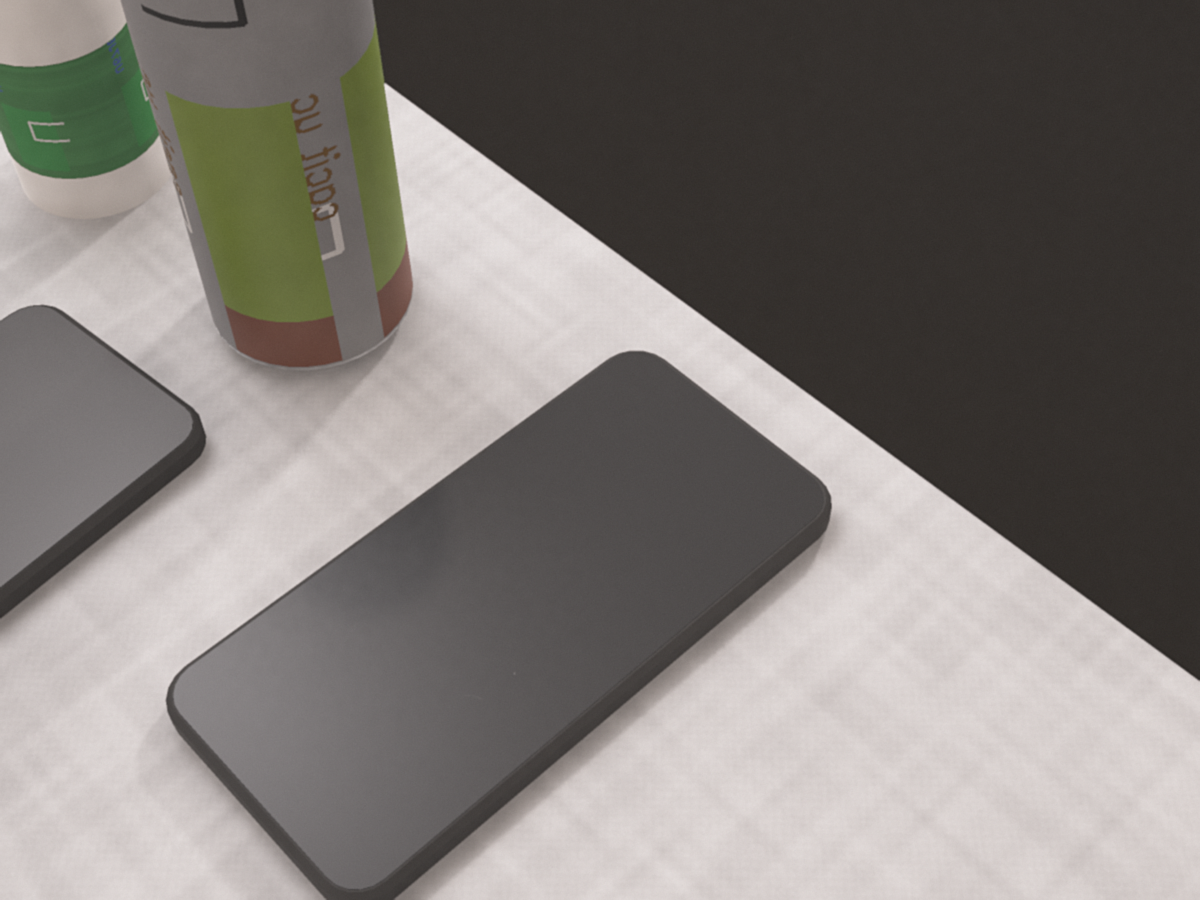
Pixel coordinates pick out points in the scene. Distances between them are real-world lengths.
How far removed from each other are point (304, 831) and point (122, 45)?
0.214 m

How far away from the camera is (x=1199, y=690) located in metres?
0.369

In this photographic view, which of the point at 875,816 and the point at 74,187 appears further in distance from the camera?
the point at 74,187

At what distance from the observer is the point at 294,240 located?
0.388 meters

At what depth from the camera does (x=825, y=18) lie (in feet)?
2.079

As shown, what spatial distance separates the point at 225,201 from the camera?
38.0cm

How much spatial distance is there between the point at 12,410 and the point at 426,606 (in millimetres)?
120

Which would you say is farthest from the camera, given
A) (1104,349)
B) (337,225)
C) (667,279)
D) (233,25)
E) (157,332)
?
(667,279)

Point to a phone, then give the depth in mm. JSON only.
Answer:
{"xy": [493, 623], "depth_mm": 372}

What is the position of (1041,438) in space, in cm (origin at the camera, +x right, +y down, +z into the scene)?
(18.0, -0.5, 68.1)

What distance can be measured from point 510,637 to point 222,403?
0.107 metres

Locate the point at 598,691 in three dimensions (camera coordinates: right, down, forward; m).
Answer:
(0.000, 0.052, 0.361)

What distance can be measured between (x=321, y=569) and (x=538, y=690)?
60mm

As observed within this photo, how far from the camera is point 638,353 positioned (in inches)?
16.56

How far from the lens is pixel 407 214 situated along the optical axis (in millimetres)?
464

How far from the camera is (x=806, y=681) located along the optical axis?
0.372 meters

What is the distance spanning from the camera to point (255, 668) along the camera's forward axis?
0.366 metres

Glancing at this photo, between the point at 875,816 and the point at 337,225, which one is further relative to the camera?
the point at 337,225
